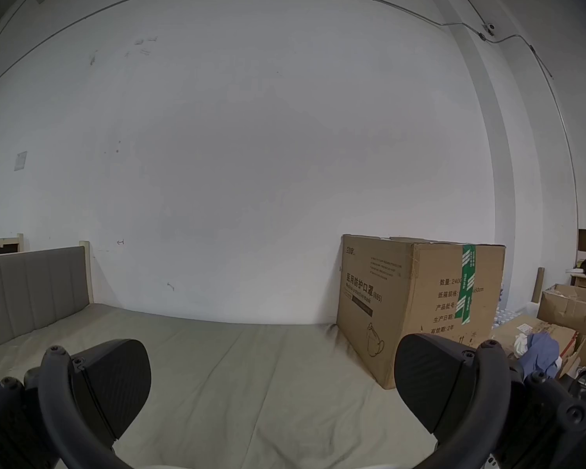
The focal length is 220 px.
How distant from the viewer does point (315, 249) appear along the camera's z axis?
1.161 m

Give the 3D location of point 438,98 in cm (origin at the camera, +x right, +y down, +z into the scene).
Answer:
(112.3, -101.1, 124.8)

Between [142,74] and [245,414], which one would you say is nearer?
[245,414]

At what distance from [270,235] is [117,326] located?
2.978 feet

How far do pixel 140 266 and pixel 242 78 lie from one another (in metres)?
1.231

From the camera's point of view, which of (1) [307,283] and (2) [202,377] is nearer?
(2) [202,377]

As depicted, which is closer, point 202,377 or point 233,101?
point 202,377

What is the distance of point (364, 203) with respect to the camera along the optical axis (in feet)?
3.893

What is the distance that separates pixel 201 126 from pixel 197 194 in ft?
1.277

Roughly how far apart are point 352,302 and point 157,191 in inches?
45.07

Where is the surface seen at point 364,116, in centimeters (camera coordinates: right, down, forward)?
(44.0, -69.8, 117.2)

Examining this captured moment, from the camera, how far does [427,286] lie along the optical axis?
0.584 meters

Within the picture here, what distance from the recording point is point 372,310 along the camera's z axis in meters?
0.785

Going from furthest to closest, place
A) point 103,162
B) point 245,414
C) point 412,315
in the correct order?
point 103,162
point 412,315
point 245,414

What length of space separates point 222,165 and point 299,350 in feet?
3.157

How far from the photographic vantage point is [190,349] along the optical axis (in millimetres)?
752

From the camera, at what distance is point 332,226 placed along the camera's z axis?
116.8cm

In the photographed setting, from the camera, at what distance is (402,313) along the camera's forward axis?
59.6 centimetres

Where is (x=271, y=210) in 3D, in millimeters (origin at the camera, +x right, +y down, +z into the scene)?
(-110, -122, 1122)

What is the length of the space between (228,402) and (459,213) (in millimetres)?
1691

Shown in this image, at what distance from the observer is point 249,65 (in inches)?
42.14

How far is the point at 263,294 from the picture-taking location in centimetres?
113.0

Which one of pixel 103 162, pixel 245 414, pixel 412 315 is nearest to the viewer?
pixel 245 414
